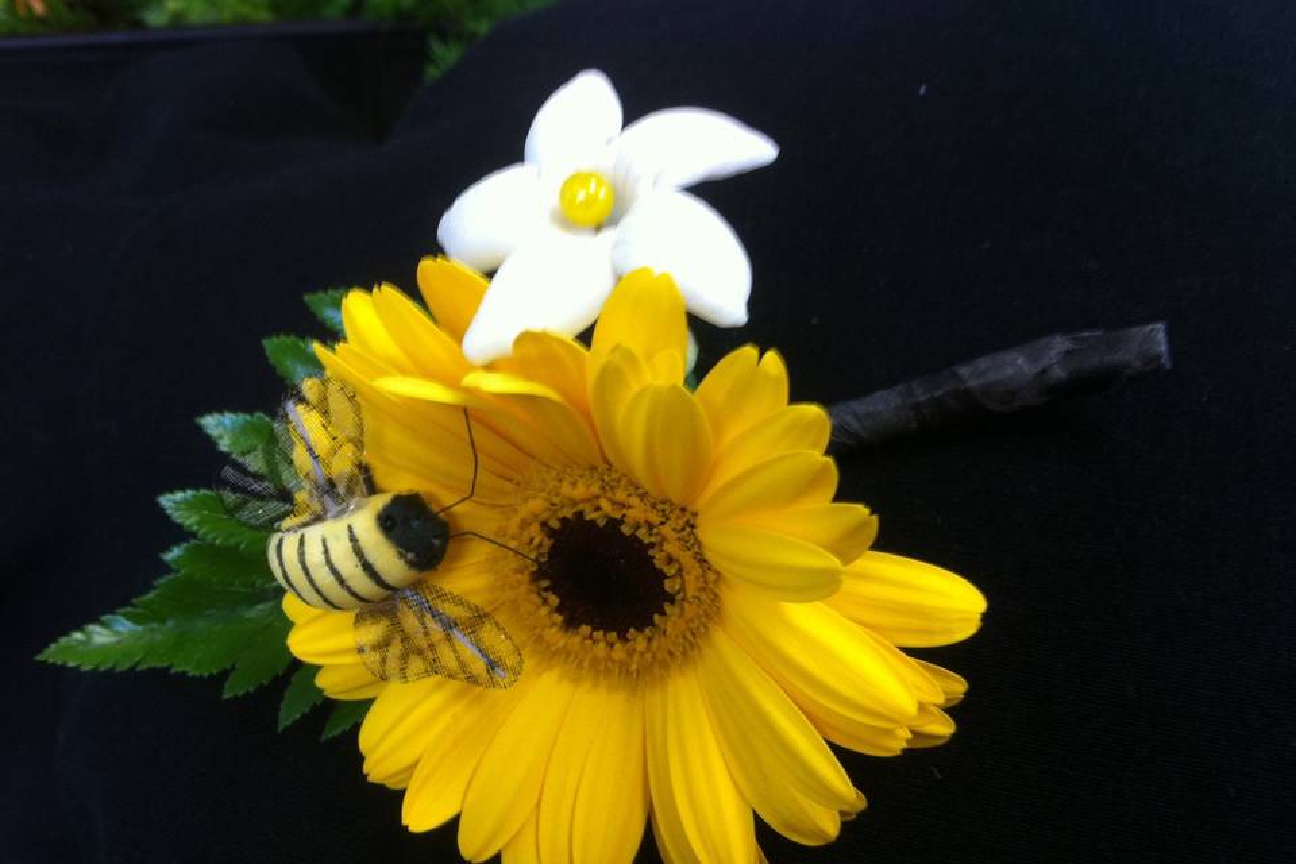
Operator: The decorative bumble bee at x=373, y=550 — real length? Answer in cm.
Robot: 4.1 cm
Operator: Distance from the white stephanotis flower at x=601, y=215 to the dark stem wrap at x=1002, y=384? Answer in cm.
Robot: 5.7 cm
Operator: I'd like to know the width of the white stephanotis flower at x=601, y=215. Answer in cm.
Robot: 3.9 cm
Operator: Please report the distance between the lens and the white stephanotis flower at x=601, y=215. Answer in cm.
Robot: 16.1 cm
